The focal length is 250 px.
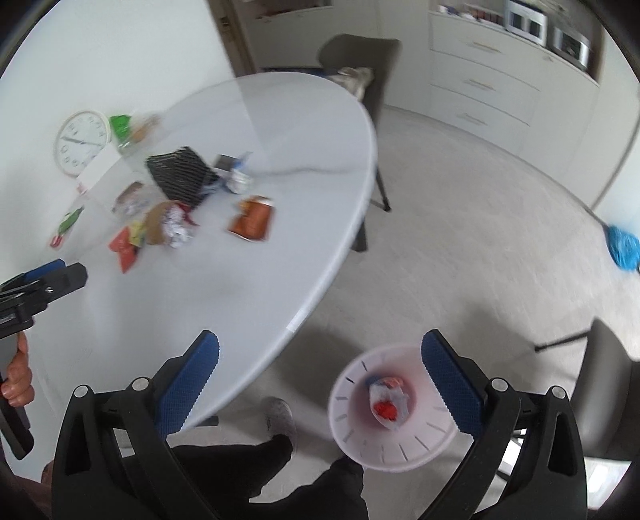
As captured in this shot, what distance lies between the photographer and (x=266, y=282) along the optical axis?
280mm

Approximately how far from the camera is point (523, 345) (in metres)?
0.780

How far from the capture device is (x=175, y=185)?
0.344m

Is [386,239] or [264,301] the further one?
[386,239]

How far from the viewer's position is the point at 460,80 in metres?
1.136

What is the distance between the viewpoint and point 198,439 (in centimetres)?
80.5

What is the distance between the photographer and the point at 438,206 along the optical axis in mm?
1199

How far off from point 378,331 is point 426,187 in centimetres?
86.5

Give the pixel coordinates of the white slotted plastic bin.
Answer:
(393, 408)

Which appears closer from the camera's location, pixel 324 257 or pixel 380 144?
pixel 324 257

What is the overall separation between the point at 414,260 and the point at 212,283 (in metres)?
0.969

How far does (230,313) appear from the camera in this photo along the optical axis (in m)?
0.269

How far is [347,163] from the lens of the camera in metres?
0.357

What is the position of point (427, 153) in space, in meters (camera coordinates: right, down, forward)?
(0.723, -0.736, 1.412)

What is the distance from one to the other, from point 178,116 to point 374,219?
101.0cm

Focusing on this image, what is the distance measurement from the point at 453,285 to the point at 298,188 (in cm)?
92.2

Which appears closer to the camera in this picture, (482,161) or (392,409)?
(392,409)

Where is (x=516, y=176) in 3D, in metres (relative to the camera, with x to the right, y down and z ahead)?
(1.364, -0.608, 1.221)
